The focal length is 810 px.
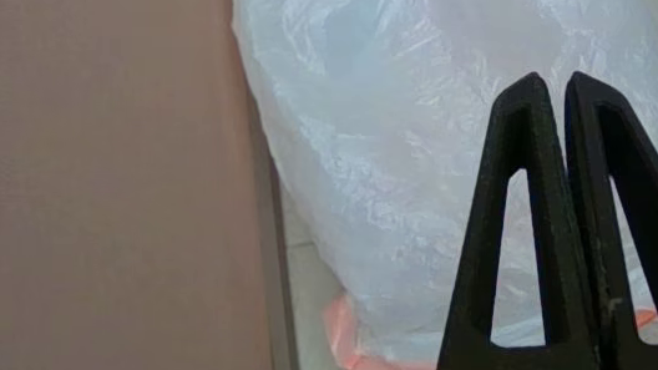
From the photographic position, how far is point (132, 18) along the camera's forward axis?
0.500 meters

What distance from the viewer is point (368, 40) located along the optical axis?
652 mm

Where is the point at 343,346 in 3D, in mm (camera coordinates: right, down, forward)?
(13, 119, 616)

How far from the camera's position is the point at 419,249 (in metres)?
0.574

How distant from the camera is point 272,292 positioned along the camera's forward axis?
0.645m

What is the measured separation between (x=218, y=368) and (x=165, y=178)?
127 mm

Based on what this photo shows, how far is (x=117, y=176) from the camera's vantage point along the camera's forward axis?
0.452 m

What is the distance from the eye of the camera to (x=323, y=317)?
0.711 metres

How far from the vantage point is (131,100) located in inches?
18.98

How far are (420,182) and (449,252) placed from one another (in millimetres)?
54

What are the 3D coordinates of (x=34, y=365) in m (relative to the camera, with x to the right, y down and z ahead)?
(-0.116, 0.072, 0.363)

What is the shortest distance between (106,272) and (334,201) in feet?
0.638

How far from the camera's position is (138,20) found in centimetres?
50.6

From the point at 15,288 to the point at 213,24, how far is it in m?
0.314

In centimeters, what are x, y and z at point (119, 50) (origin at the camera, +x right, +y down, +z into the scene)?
(-11.3, -7.6, 47.6)

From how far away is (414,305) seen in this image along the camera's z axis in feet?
1.891
